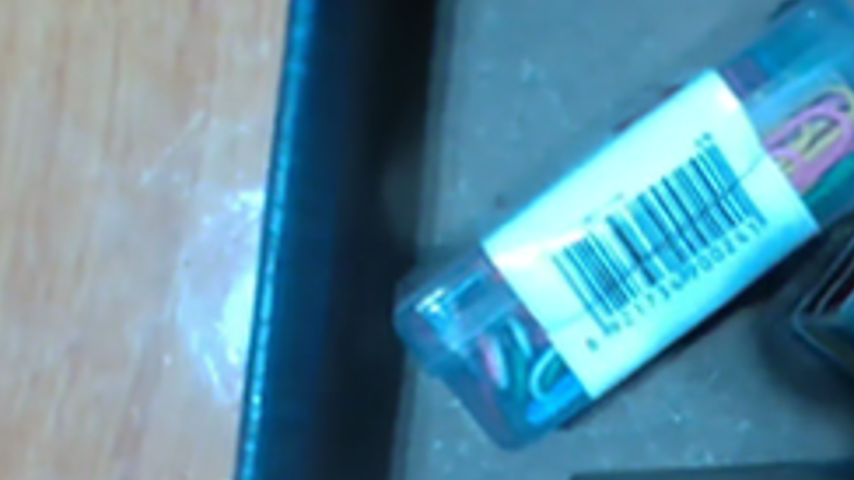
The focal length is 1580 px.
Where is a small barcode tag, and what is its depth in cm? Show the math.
Location: (687, 222)
Opposite edges: (582, 303), (735, 180)
Size in pixels = sqrt((735 - 582)^2 + (303 - 180)^2) = 196 px
Physical size ≈ 2.4 cm
Depth = focal length * physical size / size in pixels = 1580 * 2.4 / 196 = 19.3 cm
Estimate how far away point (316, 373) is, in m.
0.199
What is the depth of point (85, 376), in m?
0.251
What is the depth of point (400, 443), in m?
0.246
